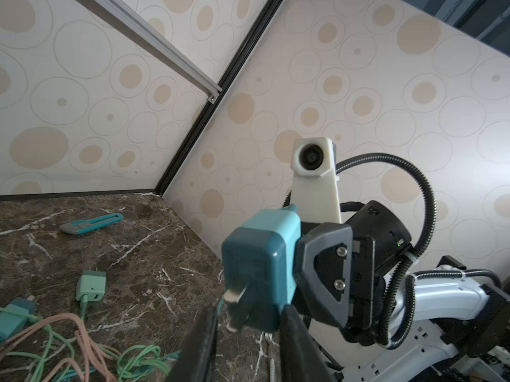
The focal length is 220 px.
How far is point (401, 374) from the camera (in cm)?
38.1
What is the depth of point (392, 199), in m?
0.675
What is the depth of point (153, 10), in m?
0.489
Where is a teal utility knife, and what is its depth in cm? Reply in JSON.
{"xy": [92, 222], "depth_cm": 53.0}
